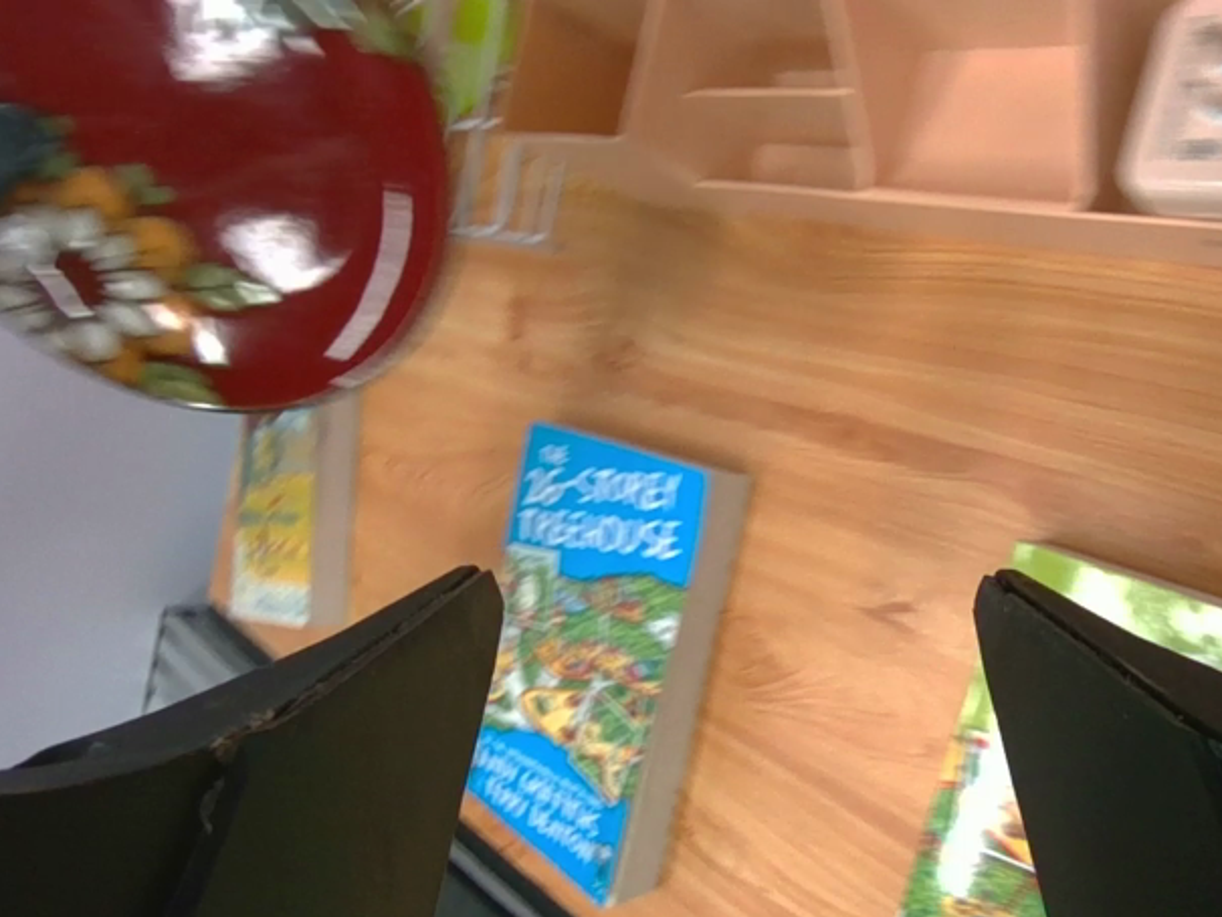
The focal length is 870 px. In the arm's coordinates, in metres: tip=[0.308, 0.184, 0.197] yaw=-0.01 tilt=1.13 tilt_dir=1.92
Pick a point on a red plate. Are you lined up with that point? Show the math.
Red plate: pixel (211, 202)
Spot straight below the gripper: (1067, 585)
Gap right in the picture ≈ -0.180 m
Gap up in the picture ≈ 0.114 m
Picture right, in the arm's axes = (cos(yaw), sin(yaw)) = (cos(-0.01), sin(-0.01)) = (1.000, -0.010)
Picture up, in the arm's axes = (-sin(yaw), cos(yaw)) = (0.010, 1.000)
Move = gap right × picture right + gap up × picture up = -0.180 × (1.000, -0.010) + 0.114 × (0.010, 1.000) = (-0.179, 0.116) m
Goal = tip + move = (0.308, 0.184) + (-0.179, 0.116) = (0.129, 0.300) m
Length of the move = √((-0.179)² + 0.116²) = 0.213 m
Lined up (within 0.02 m)? 0.213 ≥ 0.02, so no
